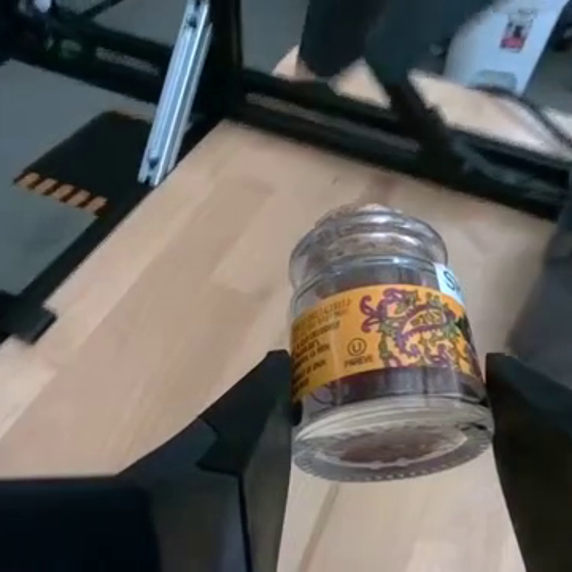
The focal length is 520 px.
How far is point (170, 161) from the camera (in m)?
0.449
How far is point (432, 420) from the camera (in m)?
0.091
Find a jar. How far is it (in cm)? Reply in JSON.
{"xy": [388, 386], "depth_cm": 9.1}
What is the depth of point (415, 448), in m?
0.102
